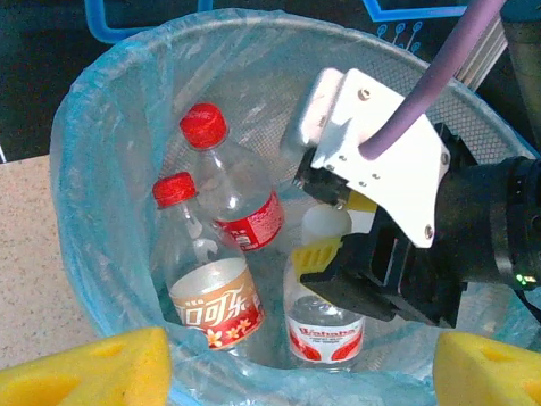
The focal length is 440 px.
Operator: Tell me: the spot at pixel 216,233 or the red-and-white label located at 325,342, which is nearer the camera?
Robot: red-and-white label located at 325,342
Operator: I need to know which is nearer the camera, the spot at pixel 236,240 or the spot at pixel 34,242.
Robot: spot at pixel 236,240
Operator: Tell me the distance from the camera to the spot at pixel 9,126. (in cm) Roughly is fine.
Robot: 49
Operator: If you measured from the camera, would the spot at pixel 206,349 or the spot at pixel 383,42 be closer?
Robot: spot at pixel 206,349
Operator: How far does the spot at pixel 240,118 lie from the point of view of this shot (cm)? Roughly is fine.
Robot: 35
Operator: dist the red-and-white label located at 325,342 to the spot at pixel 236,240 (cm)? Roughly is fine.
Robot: 12
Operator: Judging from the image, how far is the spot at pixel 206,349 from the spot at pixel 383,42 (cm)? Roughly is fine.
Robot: 25
